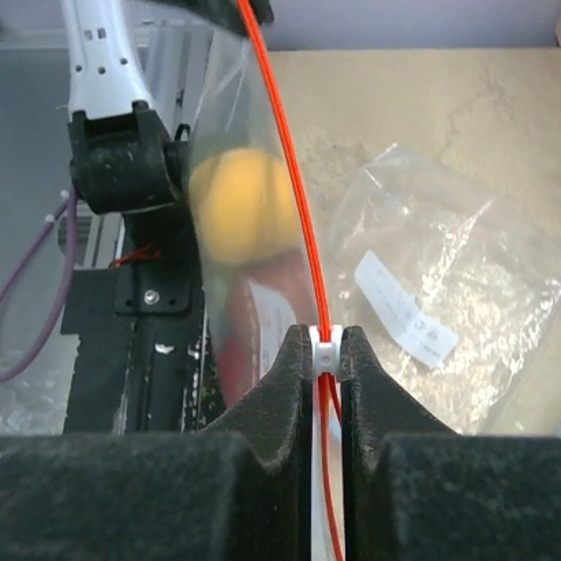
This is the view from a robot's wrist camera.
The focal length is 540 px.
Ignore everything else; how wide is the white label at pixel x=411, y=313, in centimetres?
around 3.8 centimetres
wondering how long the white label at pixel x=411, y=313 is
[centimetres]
around 11.4 centimetres
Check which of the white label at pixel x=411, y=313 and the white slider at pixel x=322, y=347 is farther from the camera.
the white label
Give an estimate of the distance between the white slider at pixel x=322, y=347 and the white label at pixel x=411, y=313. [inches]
around 14.6 inches
